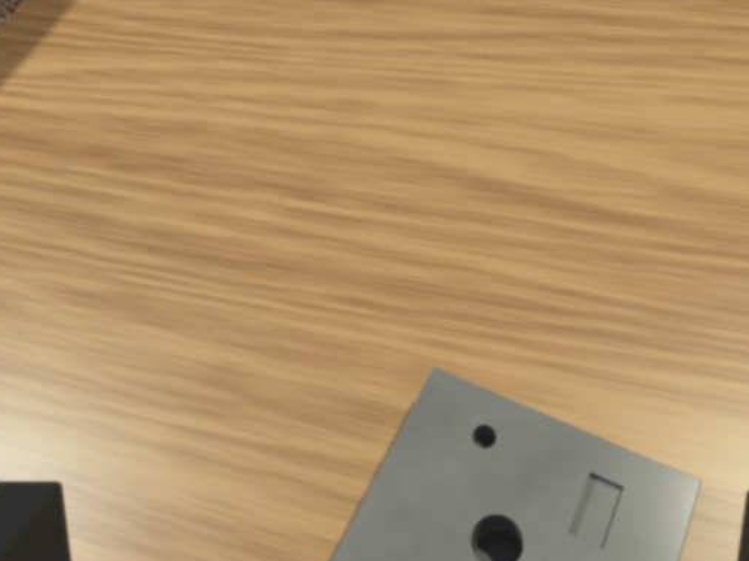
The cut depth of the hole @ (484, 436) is 1.5 centimetres.
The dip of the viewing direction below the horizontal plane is 56 deg.
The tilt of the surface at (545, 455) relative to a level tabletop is 0 deg.
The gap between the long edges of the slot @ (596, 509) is 1.6 centimetres.
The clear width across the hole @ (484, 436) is 1.2 centimetres.
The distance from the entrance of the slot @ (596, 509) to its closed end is 0.3 centimetres.
